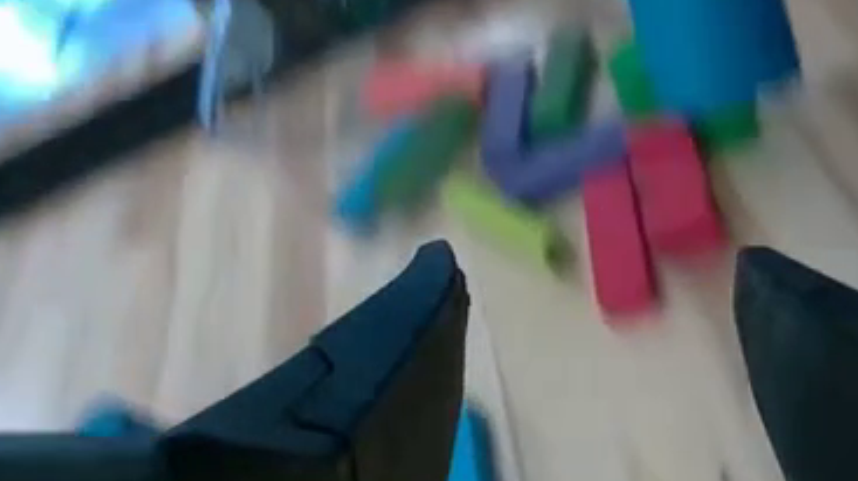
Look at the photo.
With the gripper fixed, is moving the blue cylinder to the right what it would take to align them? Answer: no
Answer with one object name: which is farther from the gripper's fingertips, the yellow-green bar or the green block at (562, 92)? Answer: the green block
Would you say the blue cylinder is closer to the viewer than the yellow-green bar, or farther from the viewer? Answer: closer
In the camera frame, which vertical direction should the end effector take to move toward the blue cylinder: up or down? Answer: up
